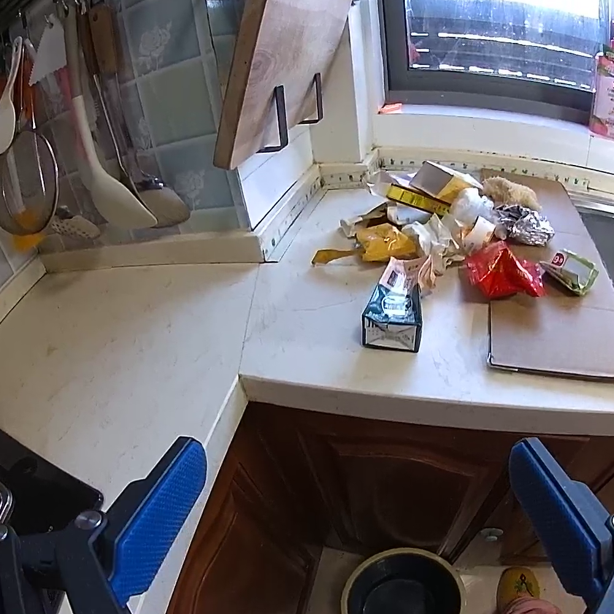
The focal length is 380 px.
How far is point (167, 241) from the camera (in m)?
0.47
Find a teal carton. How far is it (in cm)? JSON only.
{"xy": [394, 318], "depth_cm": 32.2}
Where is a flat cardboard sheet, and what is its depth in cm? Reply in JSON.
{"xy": [558, 332], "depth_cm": 33.3}
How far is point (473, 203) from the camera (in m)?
0.44
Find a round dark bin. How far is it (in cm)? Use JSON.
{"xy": [403, 603], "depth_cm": 75.7}
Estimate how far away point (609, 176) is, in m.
0.59
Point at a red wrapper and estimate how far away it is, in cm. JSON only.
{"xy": [503, 272], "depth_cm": 36.4}
